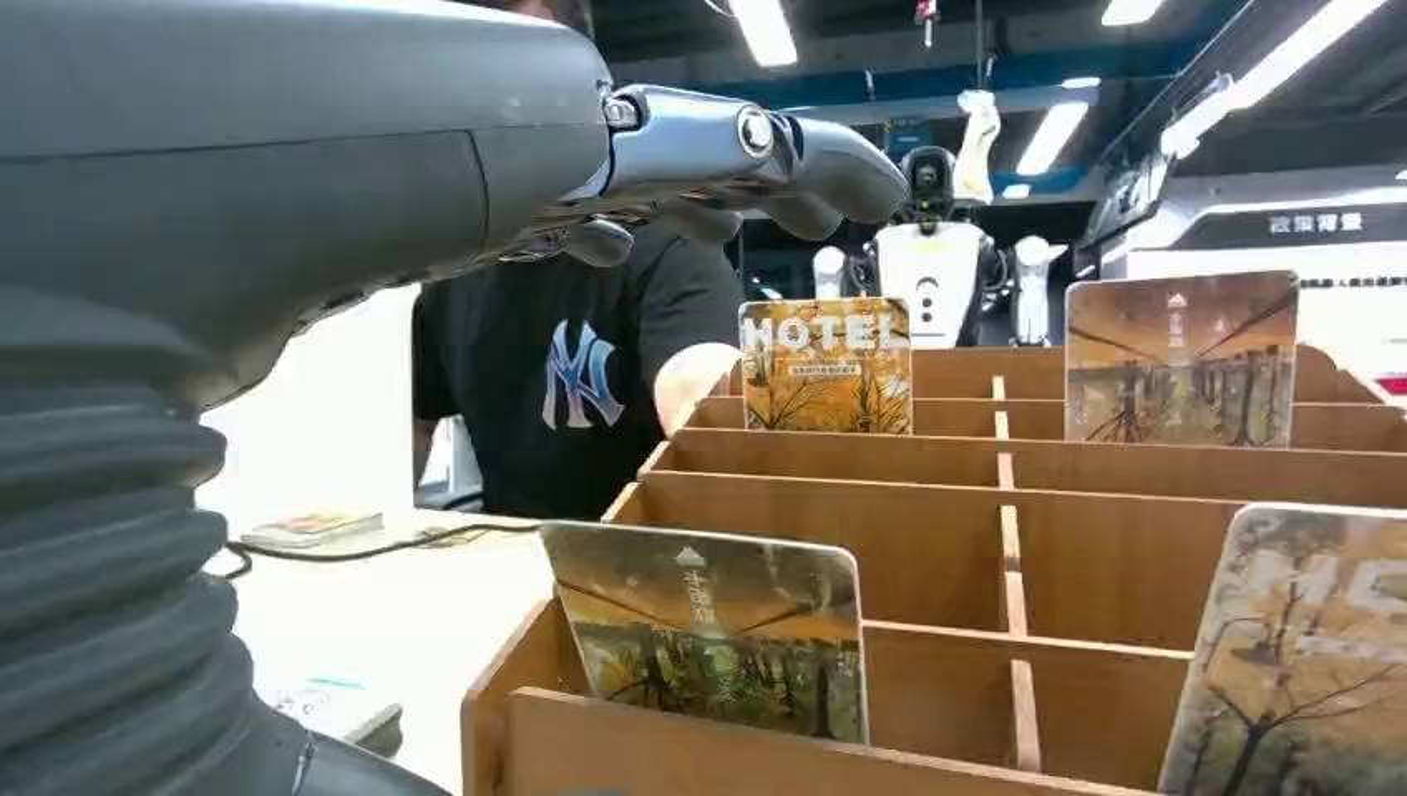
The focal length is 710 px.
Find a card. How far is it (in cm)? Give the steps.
Position in the image: (828, 355)
Opposite edges: (742, 366), (911, 366)
Size in pixels = 911 - 742 = 169 px
Physical size ≈ 4.9 cm
Depth = focal length × physical size / size in pixels = 710 × 4.9 / 169 = 20.6 cm
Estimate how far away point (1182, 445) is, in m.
0.179
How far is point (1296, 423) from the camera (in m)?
0.180
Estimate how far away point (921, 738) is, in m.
0.132
